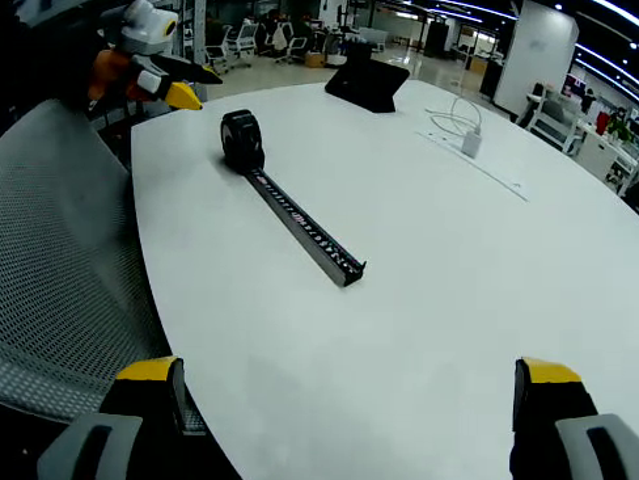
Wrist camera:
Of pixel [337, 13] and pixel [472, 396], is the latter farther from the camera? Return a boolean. false
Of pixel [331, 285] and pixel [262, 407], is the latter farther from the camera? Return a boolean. false
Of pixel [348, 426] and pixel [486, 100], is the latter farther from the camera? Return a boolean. true
